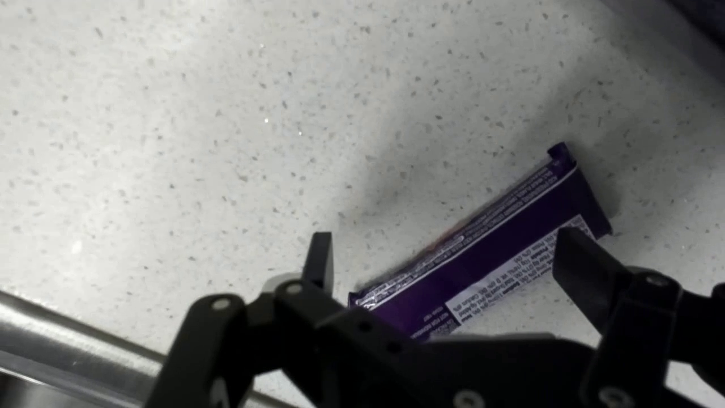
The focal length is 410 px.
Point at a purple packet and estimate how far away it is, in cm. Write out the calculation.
Location: (491, 254)
Endpoints: (457, 225), (501, 296)
Apparent size = √((501 − 457)² + (296 − 225)²) = 84 px
Actual size ≈ 3.7 cm
Distance from the camera = focal length × actual size / apparent size = 410 × 3.7 / 84 = 18.1 cm
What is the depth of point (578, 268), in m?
0.14
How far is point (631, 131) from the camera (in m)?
0.18
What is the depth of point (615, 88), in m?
0.18
